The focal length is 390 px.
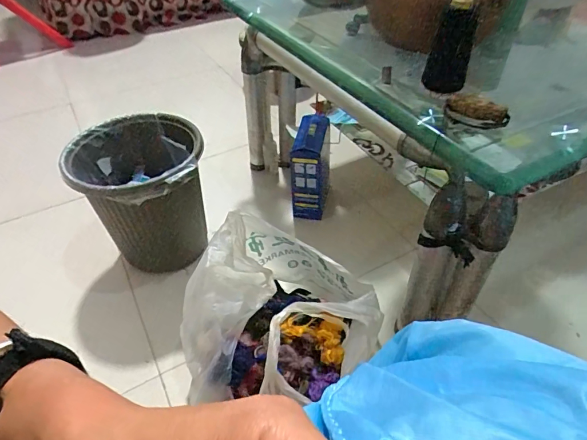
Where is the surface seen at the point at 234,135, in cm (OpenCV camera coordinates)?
(-25.5, -36.3, 169.7)

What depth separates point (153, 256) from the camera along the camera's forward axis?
0.794m

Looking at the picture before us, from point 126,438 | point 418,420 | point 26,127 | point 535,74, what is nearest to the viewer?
point 126,438

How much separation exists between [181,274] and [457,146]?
63.8 cm

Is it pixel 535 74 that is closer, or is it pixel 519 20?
pixel 519 20

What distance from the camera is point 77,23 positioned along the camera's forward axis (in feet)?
6.061

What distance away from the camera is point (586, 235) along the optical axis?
2.996 feet

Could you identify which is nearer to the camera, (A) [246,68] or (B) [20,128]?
(A) [246,68]

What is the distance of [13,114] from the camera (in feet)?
6.173

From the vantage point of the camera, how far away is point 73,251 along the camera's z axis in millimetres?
970

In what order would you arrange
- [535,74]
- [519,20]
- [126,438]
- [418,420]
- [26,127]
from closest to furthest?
[126,438] → [418,420] → [519,20] → [535,74] → [26,127]

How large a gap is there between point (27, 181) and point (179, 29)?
1.057m

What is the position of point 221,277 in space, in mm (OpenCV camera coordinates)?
(-105, 84, 580)

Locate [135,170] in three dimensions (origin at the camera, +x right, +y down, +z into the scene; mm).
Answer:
(-338, -106, 845)

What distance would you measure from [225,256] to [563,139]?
468 millimetres

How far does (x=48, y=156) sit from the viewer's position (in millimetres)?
1892

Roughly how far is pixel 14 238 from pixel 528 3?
1.229 metres

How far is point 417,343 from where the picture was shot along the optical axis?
233mm

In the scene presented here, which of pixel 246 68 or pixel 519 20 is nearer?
pixel 519 20

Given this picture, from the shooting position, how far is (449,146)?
45.6cm

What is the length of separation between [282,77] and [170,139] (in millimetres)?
349

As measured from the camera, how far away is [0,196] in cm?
197.2

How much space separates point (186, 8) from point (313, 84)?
1.701 metres
